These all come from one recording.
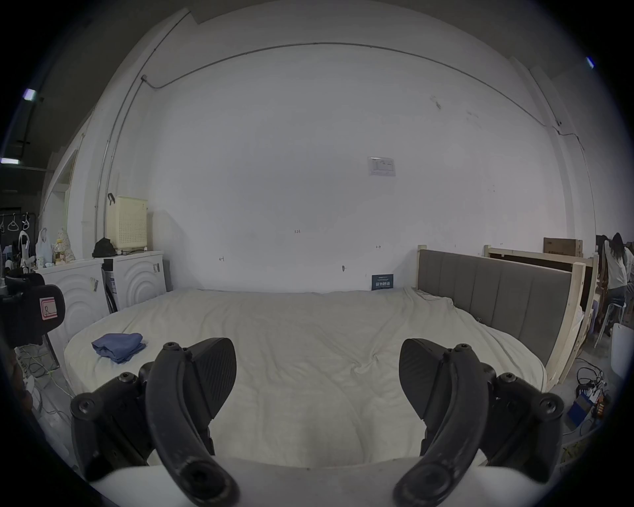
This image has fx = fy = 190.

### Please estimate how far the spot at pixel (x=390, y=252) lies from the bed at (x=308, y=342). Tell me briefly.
Estimated: 3 ft.

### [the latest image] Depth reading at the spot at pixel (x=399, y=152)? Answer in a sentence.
The spot at pixel (x=399, y=152) sits about 4 ft away.

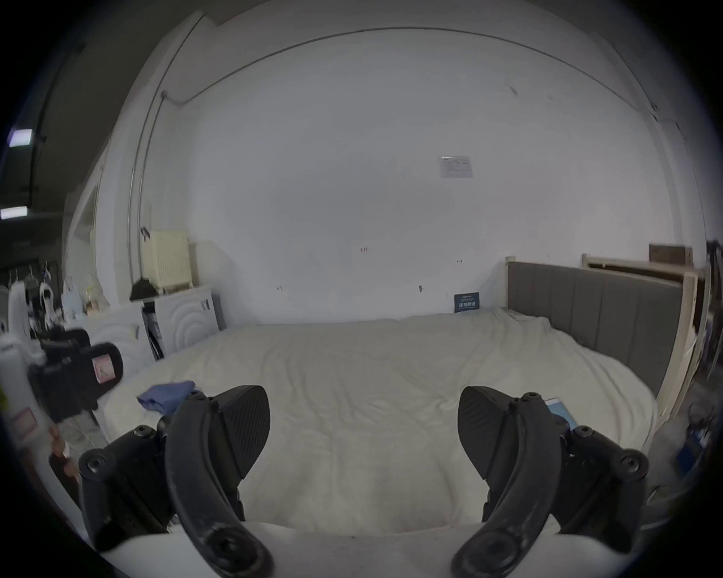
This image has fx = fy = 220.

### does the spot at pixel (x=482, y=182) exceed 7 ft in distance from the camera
no

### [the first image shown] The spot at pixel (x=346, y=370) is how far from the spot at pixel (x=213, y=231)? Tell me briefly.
Straight line: 5 ft.

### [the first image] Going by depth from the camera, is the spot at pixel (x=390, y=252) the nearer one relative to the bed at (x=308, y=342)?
no

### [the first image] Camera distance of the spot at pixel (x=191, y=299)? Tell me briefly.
Somewhere near 4 ft.

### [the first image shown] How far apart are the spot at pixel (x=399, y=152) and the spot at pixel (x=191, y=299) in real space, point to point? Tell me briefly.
Close to 6 ft.

